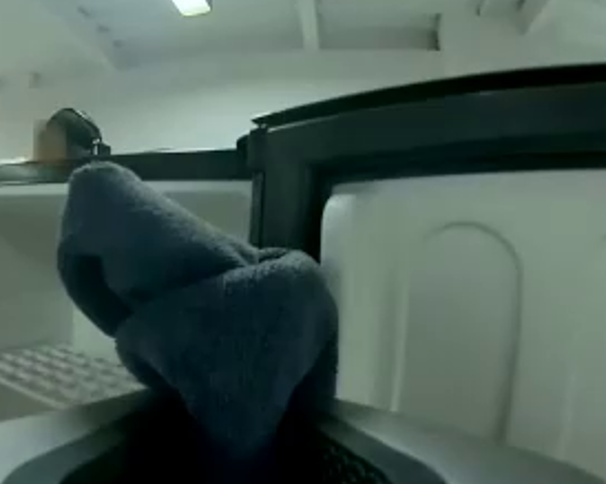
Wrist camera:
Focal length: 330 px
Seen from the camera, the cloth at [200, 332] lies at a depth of 3.1 inches.
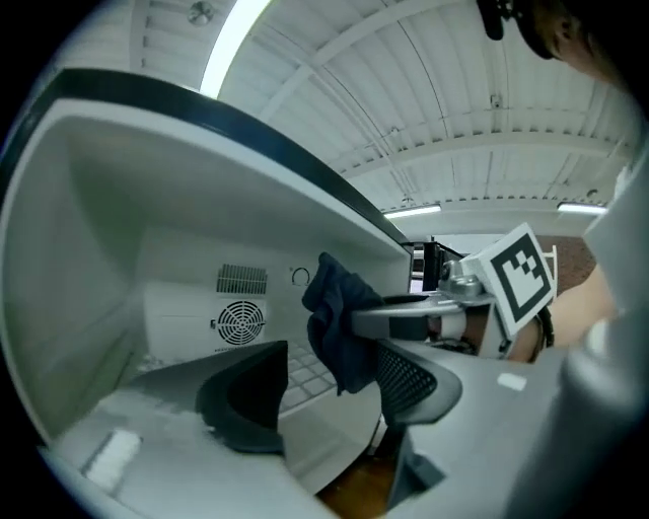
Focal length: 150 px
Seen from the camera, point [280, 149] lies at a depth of 2.8 inches.
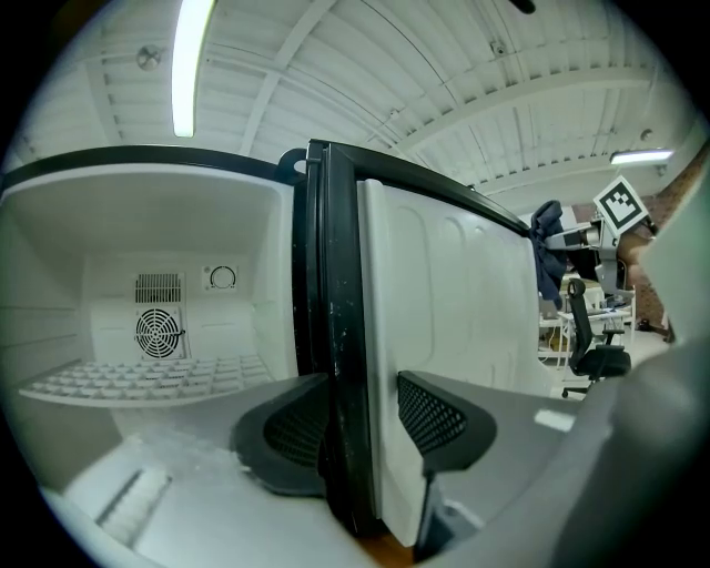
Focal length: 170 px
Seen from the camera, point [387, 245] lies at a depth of 4.5 inches.
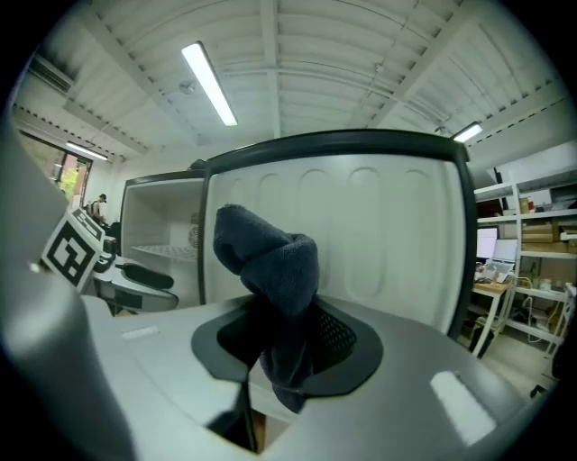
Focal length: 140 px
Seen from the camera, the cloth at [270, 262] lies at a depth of 3.2 inches.
